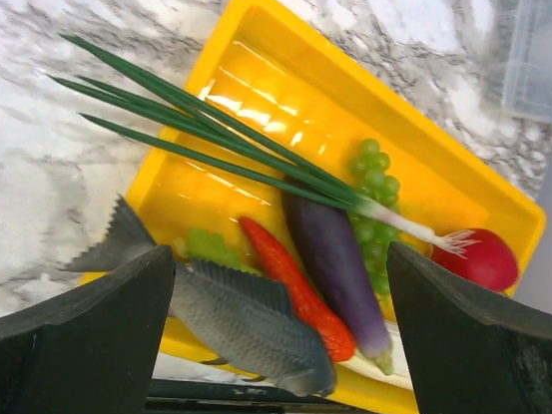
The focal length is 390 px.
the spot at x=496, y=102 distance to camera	39.2 centimeters
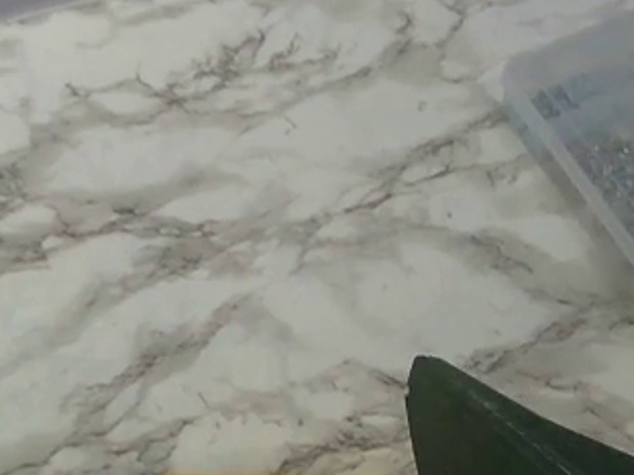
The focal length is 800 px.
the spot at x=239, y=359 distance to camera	46.3 centimeters
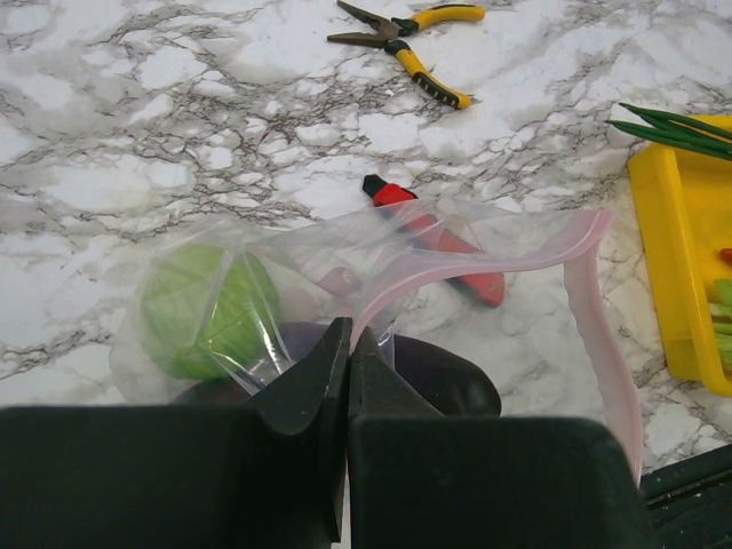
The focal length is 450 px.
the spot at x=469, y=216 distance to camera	40.7 centimeters
